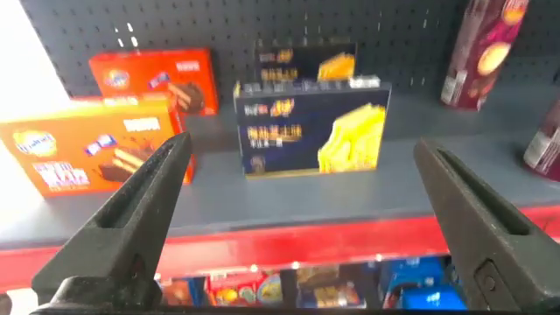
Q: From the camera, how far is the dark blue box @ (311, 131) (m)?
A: Close to 0.311 meters.
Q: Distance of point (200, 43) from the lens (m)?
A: Around 0.469 meters.
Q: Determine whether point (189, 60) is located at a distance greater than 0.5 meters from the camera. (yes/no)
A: No
